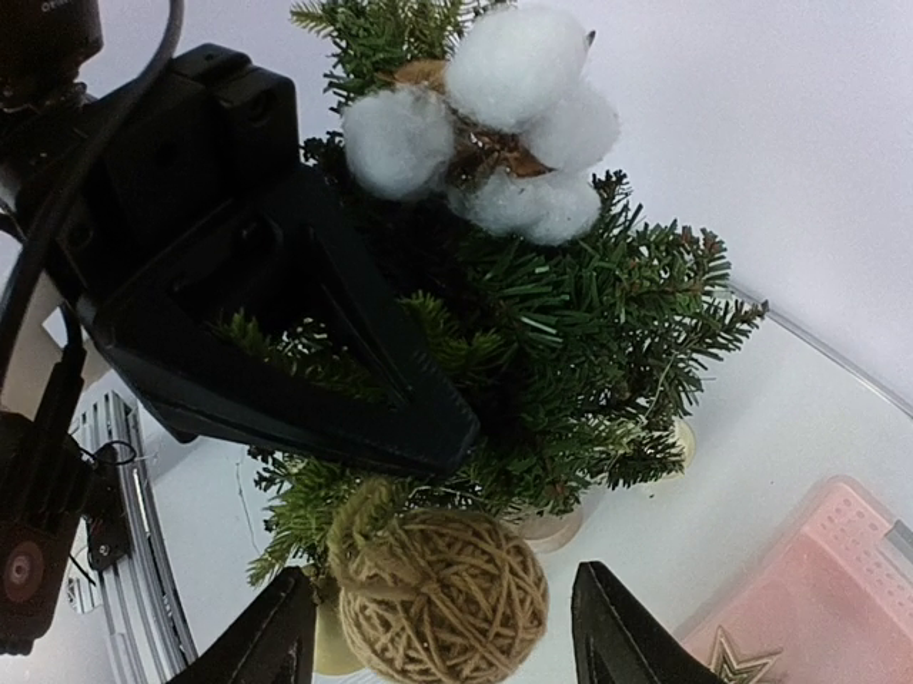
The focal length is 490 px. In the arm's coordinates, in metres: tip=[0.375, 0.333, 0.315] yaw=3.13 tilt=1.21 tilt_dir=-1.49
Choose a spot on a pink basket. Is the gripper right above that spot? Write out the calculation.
Pink basket: at (825, 604)
Spot straight below the gripper: (461, 607)
Error right in the image ≈ 0.235 m
Error up in the image ≈ 0.000 m
Image right, in the arm's axes = (cos(yaw), sin(yaw)) = (cos(3.13), sin(3.13)) = (-1.000, 0.012)
Image up, in the arm's axes = (-sin(yaw), cos(yaw)) = (-0.012, -1.000)
Move = error right · image right + error up · image up = 0.235 · (-1.000, 0.012) + 0.000 · (-0.012, -1.000) = (-0.235, 0.003) m
Target = tip + move = (0.375, 0.333) + (-0.235, 0.003) = (0.140, 0.336) m
Length of the move = √((-0.235)² + 0.003²) = 0.235 m
Lined up (within 0.02 m)? 0.235 ≥ 0.02, so no
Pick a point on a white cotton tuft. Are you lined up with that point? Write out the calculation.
White cotton tuft: at (397, 131)
Spot straight below the gripper: (461, 607)
Error right in the image ≈ 0.004 m
Error up in the image ≈ 0.092 m
Image right, in the arm's axes = (cos(yaw), sin(yaw)) = (cos(3.13), sin(3.13)) = (-1.000, 0.012)
Image up, in the arm's axes = (-sin(yaw), cos(yaw)) = (-0.012, -1.000)
Move = error right · image right + error up · image up = 0.004 · (-1.000, 0.012) + 0.092 · (-0.012, -1.000) = (-0.005, -0.092) m
Target = tip + move = (0.375, 0.333) + (-0.005, -0.092) = (0.370, 0.241) m
Length of the move = √((-0.005)² + (-0.092)²) = 0.092 m
Lined up (within 0.02 m)? 0.092 ≥ 0.02, so no
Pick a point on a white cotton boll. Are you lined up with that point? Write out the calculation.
White cotton boll: at (575, 134)
Spot straight below the gripper: (461, 607)
Error right in the image ≈ 0.047 m
Error up in the image ≈ 0.091 m
Image right, in the arm's axes = (cos(yaw), sin(yaw)) = (cos(3.13), sin(3.13)) = (-1.000, 0.012)
Image up, in the arm's axes = (-sin(yaw), cos(yaw)) = (-0.012, -1.000)
Move = error right · image right + error up · image up = 0.047 · (-1.000, 0.012) + 0.091 · (-0.012, -1.000) = (-0.048, -0.090) m
Target = tip + move = (0.375, 0.333) + (-0.048, -0.090) = (0.327, 0.243) m
Length of the move = √((-0.048)² + (-0.090)²) = 0.102 m
Lined up (within 0.02 m)? 0.102 ≥ 0.02, so no
